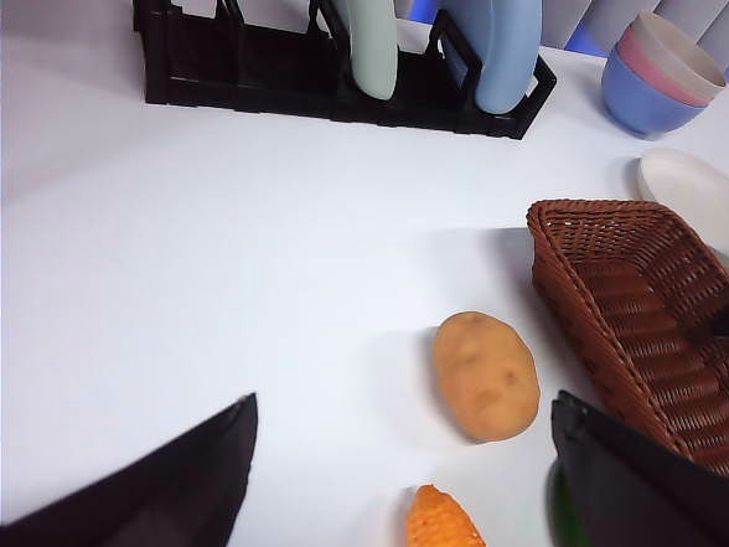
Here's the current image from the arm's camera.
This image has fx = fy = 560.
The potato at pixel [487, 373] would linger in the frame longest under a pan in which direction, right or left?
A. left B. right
B
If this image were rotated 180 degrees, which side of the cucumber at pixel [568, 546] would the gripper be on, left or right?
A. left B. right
B
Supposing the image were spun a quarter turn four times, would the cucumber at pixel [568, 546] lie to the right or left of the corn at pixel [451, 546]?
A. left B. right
B
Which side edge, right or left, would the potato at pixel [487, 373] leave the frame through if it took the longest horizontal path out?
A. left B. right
A
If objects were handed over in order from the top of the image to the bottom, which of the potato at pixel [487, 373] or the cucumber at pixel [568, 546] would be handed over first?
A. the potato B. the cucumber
A
